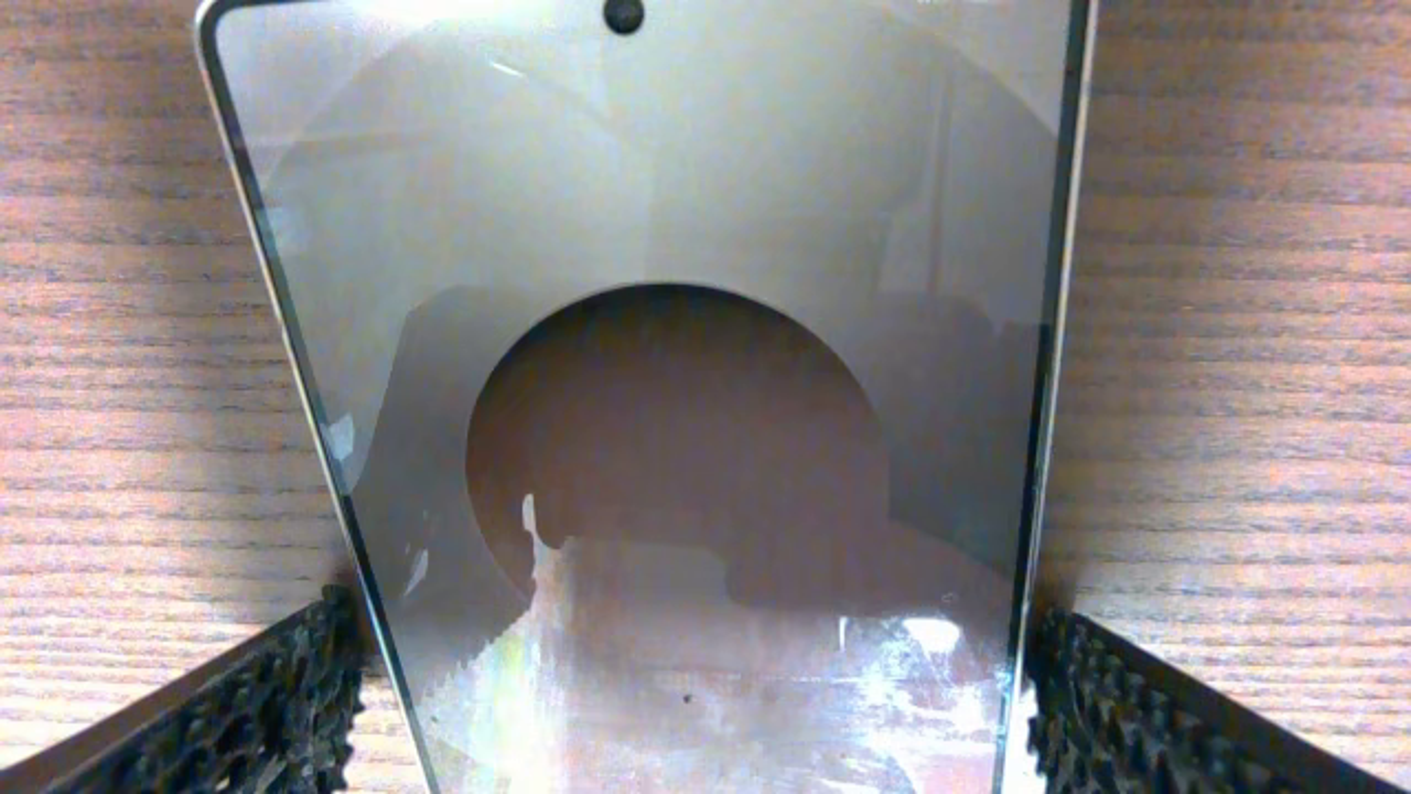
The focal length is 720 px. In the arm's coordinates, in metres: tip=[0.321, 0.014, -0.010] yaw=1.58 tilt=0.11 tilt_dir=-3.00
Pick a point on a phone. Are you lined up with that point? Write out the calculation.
Phone: pixel (664, 230)
Spot straight below the gripper: (704, 651)
Gap right in the image: about -0.003 m
Gap up in the image: about 0.056 m
Image right, in the arm's axes = (cos(yaw), sin(yaw)) = (cos(1.58), sin(1.58)) = (-0.009, 1.000)
Image up, in the arm's axes = (-sin(yaw), cos(yaw)) = (-1.000, -0.009)
Move = gap right * image right + gap up * image up = -0.003 * (-0.009, 1.000) + 0.056 * (-1.000, -0.009) = (-0.056, -0.004) m
New position = tip + move = (0.321, 0.014) + (-0.056, -0.004) = (0.265, 0.010) m
Length of the move = sqrt((-0.056)^2 + (-0.004)^2) = 0.056 m
Lined up (within 0.02 m)? 0.056 >= 0.02, so no
